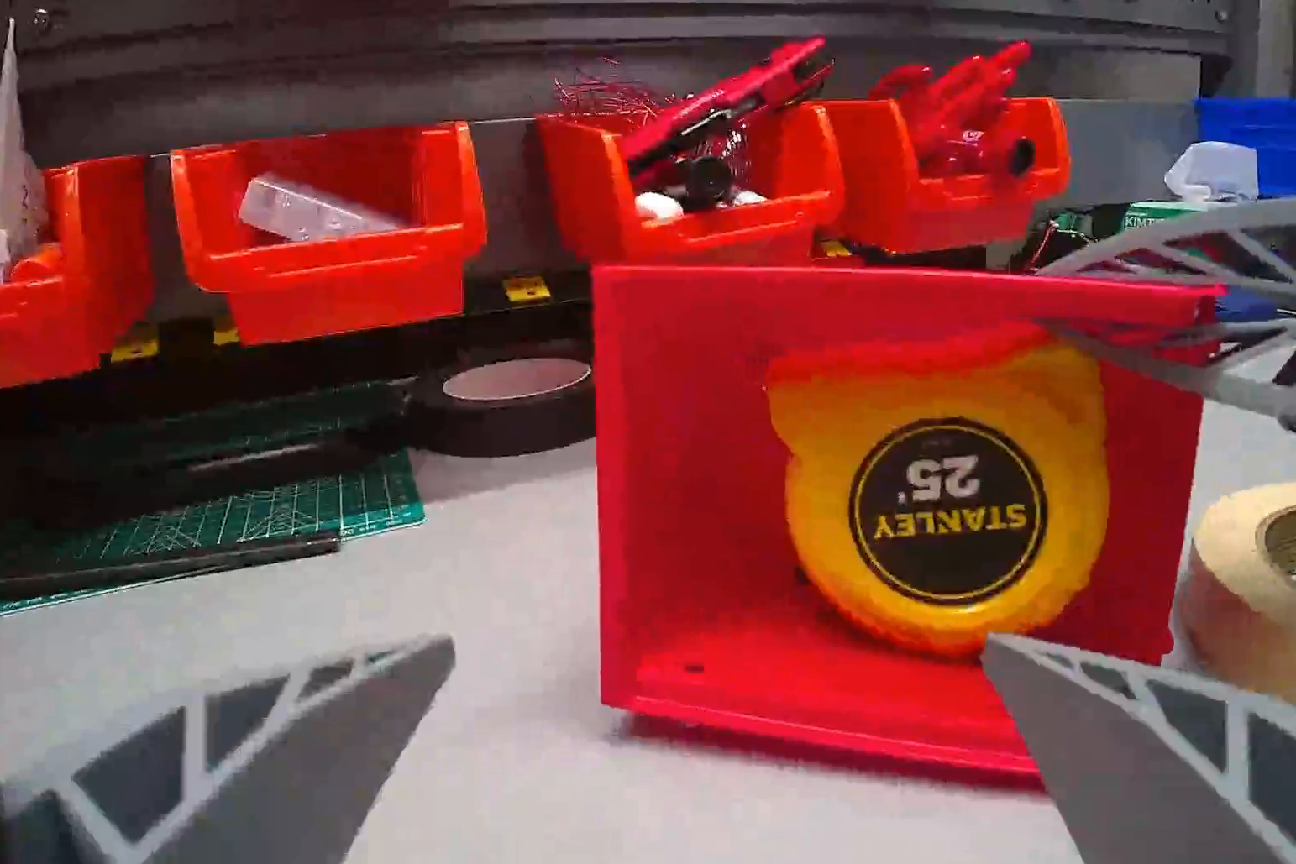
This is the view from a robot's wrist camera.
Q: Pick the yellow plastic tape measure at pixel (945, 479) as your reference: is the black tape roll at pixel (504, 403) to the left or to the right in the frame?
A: left
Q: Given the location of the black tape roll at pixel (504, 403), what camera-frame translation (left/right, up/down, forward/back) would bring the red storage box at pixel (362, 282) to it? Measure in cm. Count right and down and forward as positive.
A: 2.6, 4.1, 10.5
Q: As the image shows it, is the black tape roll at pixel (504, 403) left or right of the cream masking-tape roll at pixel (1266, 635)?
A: left
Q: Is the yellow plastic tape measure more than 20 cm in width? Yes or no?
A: no
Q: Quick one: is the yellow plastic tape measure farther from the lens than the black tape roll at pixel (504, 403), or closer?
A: closer
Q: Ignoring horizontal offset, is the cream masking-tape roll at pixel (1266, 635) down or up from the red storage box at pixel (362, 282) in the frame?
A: down
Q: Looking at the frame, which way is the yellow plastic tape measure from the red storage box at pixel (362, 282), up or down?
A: down
